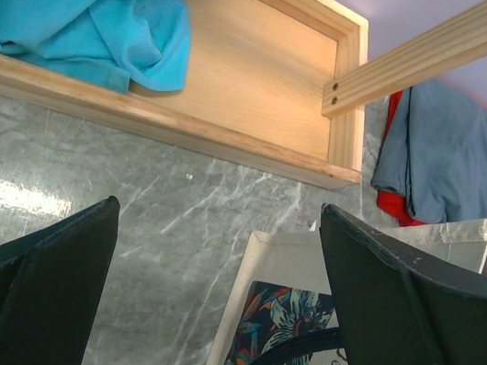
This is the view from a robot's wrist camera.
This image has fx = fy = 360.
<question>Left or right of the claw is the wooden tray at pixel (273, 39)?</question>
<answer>right</answer>
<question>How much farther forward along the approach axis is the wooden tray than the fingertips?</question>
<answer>~347 millimetres</answer>
